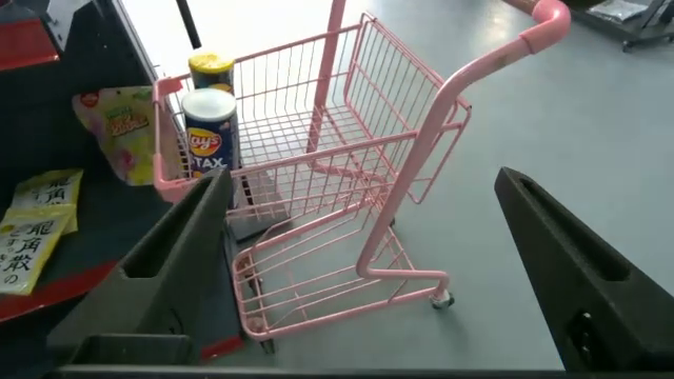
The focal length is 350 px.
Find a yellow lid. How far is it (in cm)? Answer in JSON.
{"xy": [206, 62], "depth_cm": 51.8}
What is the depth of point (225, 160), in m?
0.493
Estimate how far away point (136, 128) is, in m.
0.698
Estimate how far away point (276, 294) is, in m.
1.151
